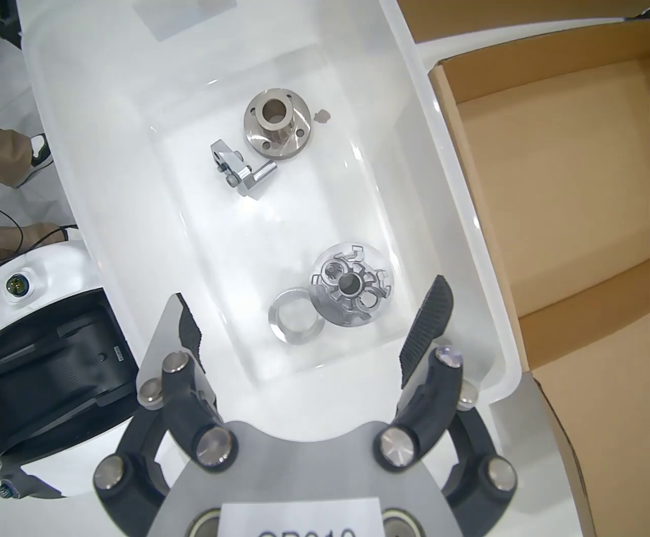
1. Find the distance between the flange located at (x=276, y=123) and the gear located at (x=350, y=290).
14.4 centimetres.
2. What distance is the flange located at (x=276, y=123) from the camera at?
19.2 centimetres.
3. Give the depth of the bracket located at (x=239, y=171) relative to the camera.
19.6 centimetres.
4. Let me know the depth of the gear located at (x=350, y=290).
17.0 centimetres.
